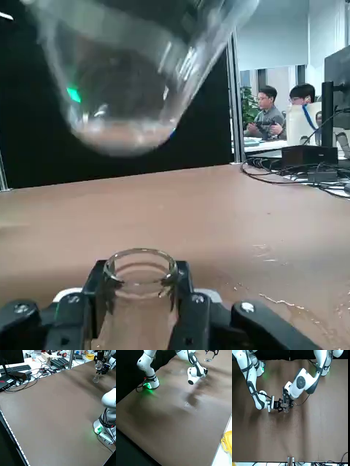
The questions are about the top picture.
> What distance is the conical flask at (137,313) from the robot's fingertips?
~3.2 centimeters
